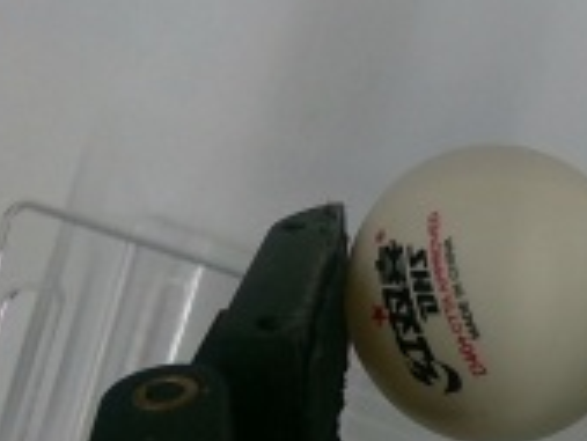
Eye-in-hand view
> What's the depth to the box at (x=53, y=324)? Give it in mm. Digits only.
391
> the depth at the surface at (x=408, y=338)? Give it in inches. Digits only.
3
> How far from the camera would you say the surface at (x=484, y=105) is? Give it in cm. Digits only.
31
